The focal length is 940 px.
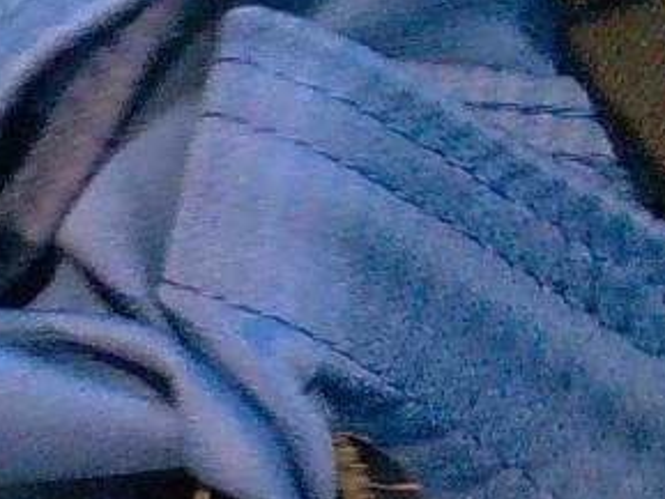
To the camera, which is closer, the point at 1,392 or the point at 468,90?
the point at 1,392

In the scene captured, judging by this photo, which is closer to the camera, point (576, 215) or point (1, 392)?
point (1, 392)

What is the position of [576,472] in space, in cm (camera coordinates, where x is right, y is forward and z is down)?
(2.4, 9.6, 2.2)

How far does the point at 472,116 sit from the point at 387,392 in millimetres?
29

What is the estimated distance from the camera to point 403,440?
0.091m

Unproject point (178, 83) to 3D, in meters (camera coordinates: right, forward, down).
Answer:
(-0.016, 0.100, -0.017)

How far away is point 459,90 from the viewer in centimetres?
11.3

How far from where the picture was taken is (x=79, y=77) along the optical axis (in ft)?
0.300

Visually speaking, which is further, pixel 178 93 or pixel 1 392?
pixel 178 93

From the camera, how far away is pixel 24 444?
0.075 meters

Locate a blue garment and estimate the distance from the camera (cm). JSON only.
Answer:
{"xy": [406, 265], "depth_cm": 9.4}

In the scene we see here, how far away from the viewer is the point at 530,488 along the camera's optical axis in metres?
0.095

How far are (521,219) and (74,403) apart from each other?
0.161ft

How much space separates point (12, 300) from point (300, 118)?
0.034m

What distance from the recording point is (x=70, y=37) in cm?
9.4

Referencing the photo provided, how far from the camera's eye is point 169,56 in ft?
0.325

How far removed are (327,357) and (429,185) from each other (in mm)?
21

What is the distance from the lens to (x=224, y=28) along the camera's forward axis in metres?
0.093
